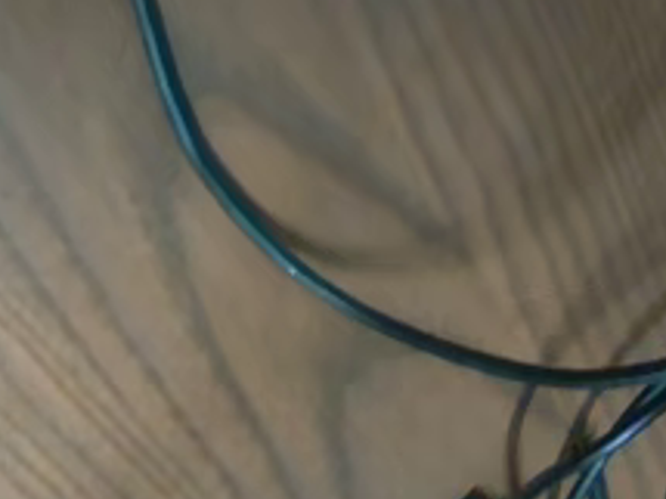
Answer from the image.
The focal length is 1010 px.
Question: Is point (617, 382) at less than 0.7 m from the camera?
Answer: yes

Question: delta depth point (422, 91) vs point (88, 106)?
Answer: 0.037 m

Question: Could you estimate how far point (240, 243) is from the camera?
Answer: 0.252 m

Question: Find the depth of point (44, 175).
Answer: 0.222 m

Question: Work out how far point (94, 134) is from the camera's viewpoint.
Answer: 0.223 m

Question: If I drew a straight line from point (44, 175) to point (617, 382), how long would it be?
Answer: 0.184 m

